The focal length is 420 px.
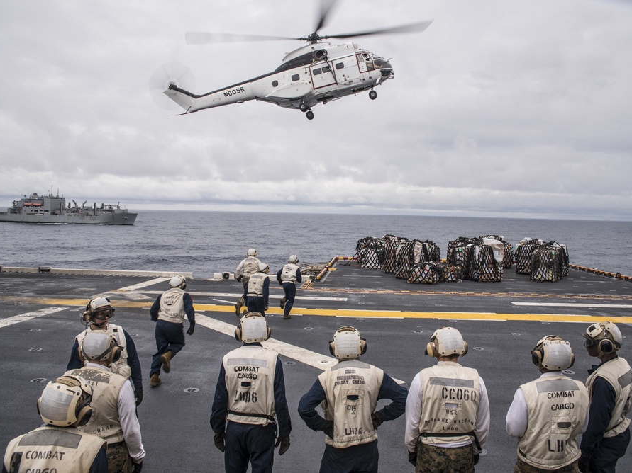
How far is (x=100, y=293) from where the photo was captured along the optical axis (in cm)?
1659

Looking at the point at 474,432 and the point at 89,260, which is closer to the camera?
the point at 474,432

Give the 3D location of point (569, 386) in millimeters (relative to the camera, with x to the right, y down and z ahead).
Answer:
(2371, 1411, 3866)

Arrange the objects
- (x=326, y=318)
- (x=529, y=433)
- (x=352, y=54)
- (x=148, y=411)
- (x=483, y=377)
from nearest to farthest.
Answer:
(x=529, y=433)
(x=148, y=411)
(x=483, y=377)
(x=326, y=318)
(x=352, y=54)

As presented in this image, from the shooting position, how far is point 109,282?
19.3 meters

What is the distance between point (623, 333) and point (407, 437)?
11090 mm

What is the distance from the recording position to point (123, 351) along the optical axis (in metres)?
5.42

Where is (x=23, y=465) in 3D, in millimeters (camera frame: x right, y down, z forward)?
(-1941, 1525, 2811)

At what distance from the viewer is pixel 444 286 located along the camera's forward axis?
20948 mm

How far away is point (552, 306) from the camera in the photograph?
50.6 feet

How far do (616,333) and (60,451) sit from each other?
5.14 m

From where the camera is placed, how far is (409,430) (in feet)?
13.1

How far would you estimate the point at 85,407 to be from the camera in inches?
118

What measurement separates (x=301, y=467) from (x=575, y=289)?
1984 cm

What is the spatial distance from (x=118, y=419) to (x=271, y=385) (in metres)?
1.50

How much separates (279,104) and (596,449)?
52.4 feet

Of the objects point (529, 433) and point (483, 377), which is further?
point (483, 377)

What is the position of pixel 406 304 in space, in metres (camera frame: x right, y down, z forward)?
(3.38, 2.52, 15.48)

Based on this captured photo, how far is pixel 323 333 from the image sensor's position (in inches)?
450

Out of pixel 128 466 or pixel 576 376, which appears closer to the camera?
pixel 128 466

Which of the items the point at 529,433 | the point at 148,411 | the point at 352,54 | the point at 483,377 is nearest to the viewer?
the point at 529,433

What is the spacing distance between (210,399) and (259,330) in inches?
145

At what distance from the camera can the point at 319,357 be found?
9.40 metres
